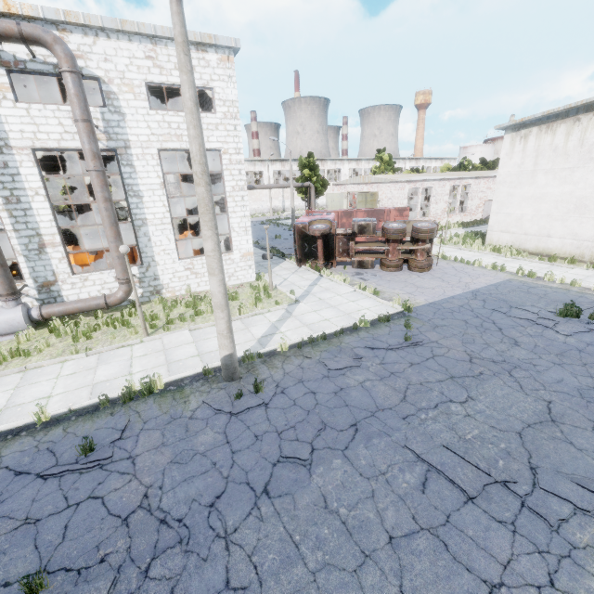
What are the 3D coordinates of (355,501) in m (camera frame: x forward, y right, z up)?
(5.07, 1.01, -3.49)

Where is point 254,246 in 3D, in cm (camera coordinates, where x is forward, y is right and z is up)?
(2742, -390, 467)

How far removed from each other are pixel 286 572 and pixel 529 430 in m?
5.61

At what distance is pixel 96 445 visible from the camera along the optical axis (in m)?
6.45

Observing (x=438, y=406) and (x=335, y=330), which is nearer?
(x=438, y=406)

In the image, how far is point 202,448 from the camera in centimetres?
625

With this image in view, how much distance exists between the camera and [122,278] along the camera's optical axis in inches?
511

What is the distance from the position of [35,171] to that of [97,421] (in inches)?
420

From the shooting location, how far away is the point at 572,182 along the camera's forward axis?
56.5ft

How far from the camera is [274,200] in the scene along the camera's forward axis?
58719 mm

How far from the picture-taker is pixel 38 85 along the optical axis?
17.5 m

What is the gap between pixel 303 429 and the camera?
6.60 meters

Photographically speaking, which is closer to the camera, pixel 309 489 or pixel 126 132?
pixel 309 489

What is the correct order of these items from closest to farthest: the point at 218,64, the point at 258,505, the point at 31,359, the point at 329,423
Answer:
the point at 258,505 < the point at 329,423 < the point at 31,359 < the point at 218,64

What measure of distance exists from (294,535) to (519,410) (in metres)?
5.71

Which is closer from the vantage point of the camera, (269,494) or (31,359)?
(269,494)

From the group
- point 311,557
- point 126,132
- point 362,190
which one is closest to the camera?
point 311,557

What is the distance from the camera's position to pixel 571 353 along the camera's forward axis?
890 centimetres

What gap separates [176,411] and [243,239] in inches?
425

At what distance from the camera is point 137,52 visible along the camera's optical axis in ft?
39.5

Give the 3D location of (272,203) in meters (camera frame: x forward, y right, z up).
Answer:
(58.78, -4.87, 18.46)

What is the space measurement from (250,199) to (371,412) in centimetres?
5495

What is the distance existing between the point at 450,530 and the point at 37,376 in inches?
446
